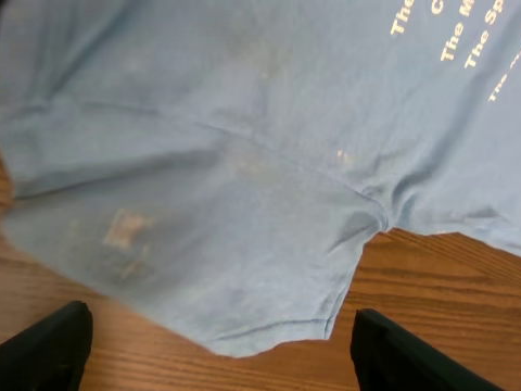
In the picture from the camera on the wrist, what's the up/down difference between the garment @ (229,134) and the gripper's direction line? Use a full sentence.
In the end effector frame, the vertical misalignment between the approach axis and the garment @ (229,134) is 0.8 inches up.
Compute the distance along the gripper's forward axis from the finger tips to the garment @ (229,134). Use a full sentence.
The axial distance from the jaws to the garment @ (229,134) is 4.4 inches.
What's the left-right separation from the fingertips to the garment @ (229,134)? Use a full sentence.
The lateral shift required before the jaws line up with the garment @ (229,134) is 0.1 inches right.
